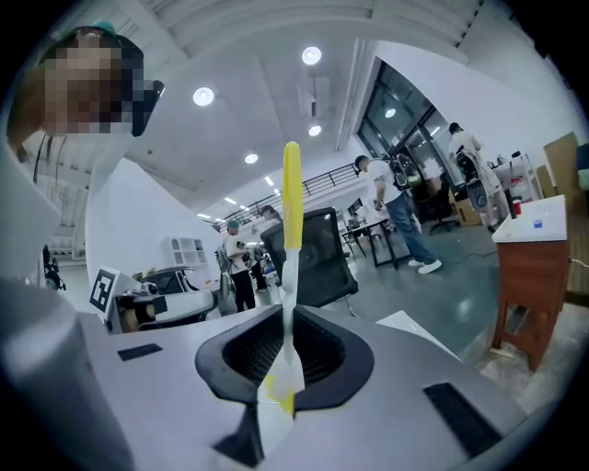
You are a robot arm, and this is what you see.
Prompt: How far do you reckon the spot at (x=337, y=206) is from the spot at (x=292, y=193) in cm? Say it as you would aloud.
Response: six hundred thirty-three centimetres

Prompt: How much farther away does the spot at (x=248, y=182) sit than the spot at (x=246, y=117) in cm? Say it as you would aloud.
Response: two hundred fifty-two centimetres

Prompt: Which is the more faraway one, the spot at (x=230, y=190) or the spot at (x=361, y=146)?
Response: the spot at (x=230, y=190)

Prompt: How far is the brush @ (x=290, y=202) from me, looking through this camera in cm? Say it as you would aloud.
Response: ten centimetres

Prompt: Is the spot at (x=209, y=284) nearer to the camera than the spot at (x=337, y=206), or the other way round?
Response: the spot at (x=209, y=284)

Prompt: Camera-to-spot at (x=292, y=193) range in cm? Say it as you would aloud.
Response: ten centimetres

